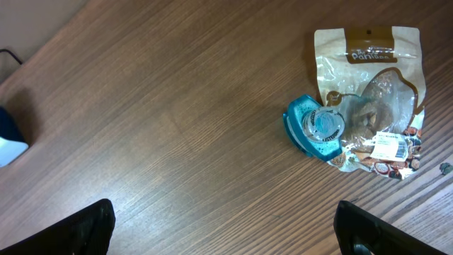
**If the camera were rotated 180 degrees about its viewing axis, would the bottle @ column 313, row 121 appear to the left of the gripper?**
Yes

**With the camera's leftward direction counted as positive, is the sideways correction the gripper needs to line up with the bottle @ column 313, row 121 negative or positive?**
Negative

**Does the packet @ column 371, row 85 appear somewhere other than right of the photo's centre?**
No

